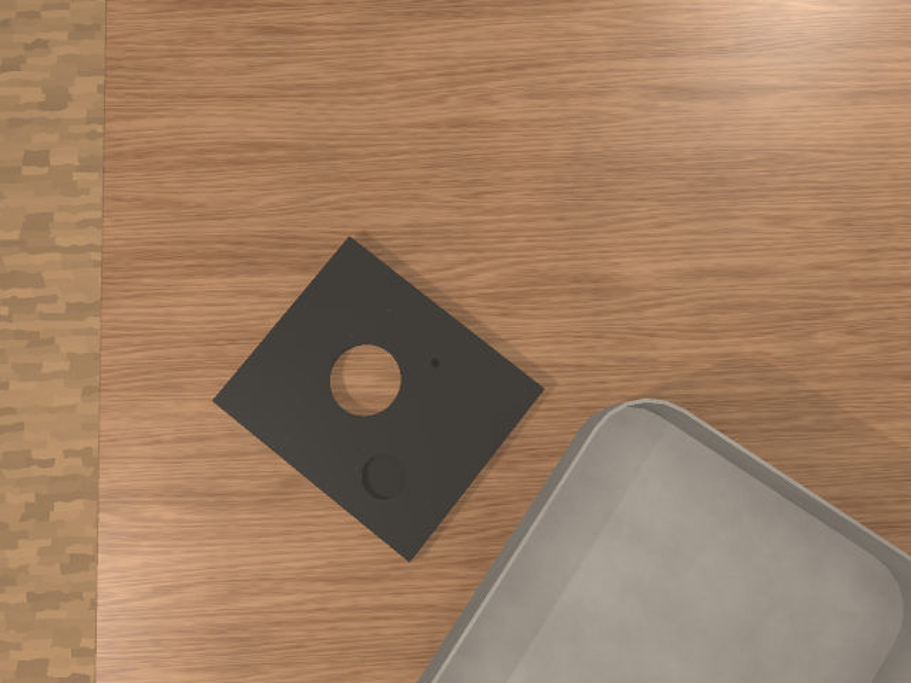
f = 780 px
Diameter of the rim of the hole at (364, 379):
0.05 metres
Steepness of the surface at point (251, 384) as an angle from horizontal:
0°
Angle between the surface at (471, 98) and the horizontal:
0°
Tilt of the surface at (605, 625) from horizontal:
0°
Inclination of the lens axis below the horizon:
82°
